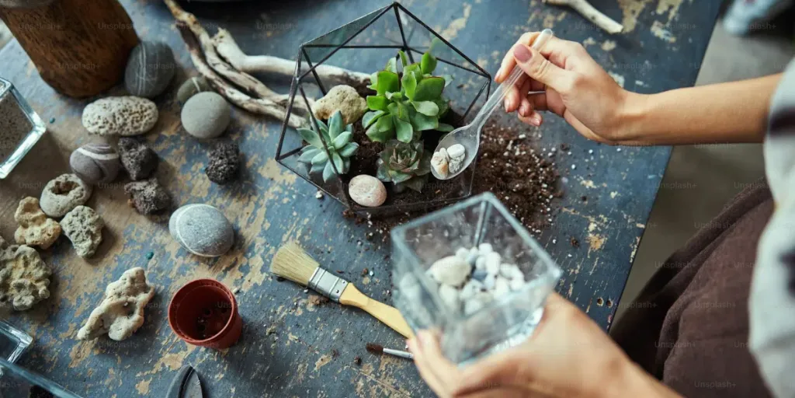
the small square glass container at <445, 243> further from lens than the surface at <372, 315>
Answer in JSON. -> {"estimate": false}
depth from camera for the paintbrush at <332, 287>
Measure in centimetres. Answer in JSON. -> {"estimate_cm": 60.6}
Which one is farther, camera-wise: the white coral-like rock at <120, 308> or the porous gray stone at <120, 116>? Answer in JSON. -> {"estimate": "porous gray stone"}
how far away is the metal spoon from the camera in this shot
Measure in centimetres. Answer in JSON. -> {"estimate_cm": 59.8}
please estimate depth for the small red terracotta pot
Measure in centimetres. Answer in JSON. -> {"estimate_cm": 60.5}
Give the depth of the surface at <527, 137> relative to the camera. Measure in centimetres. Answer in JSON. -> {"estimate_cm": 68.9}
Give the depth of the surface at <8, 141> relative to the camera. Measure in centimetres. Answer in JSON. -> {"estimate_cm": 68.5}
